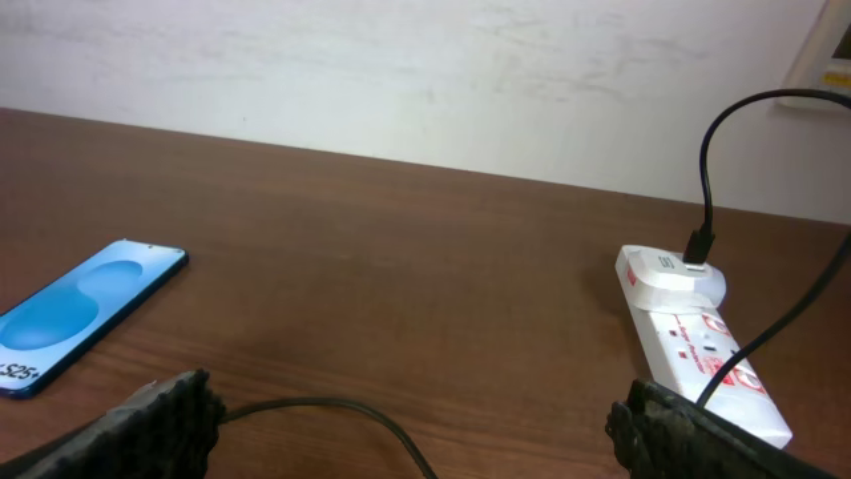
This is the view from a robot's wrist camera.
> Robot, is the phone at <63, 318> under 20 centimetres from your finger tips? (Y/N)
N
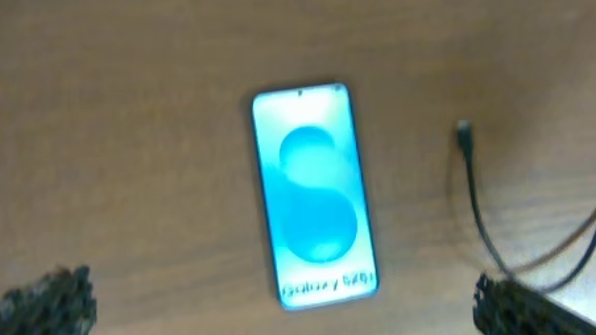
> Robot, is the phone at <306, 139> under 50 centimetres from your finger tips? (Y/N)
Y
